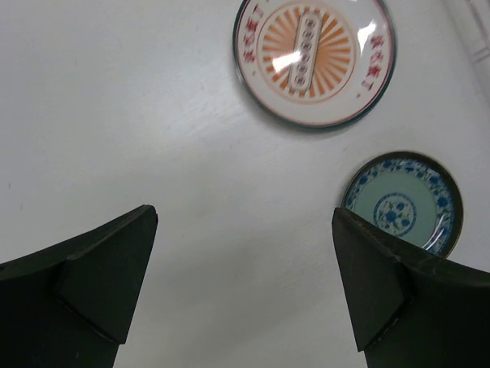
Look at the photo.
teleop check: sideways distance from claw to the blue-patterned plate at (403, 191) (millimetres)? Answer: Around 183 millimetres to the right.
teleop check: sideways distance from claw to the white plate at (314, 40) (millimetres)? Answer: Around 71 millimetres to the right.
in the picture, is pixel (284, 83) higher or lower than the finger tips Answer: Pixel (284, 83) is higher in the picture.
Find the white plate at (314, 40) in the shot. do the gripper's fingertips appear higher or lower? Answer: The gripper's fingertips are lower in the shot.
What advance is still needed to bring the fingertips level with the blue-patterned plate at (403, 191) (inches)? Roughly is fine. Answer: 6 inches in the pointing direction.
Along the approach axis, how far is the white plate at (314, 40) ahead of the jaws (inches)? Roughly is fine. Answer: 10 inches more.
